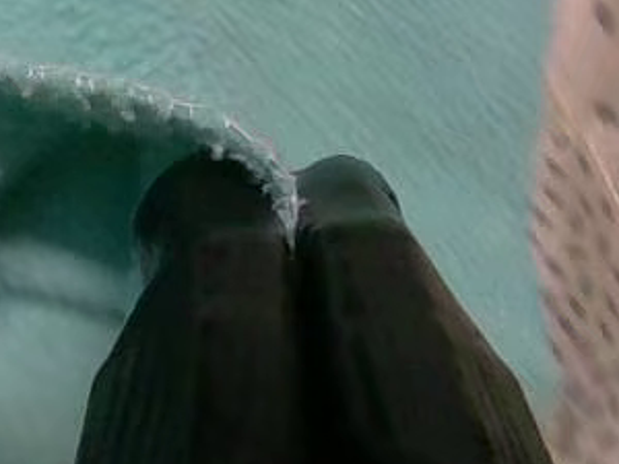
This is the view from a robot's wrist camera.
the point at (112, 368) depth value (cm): 6.5
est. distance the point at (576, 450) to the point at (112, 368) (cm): 10.6
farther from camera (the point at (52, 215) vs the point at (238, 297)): point at (52, 215)
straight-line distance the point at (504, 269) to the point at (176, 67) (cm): 7.8
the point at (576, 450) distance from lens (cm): 15.0
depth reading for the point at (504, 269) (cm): 15.9
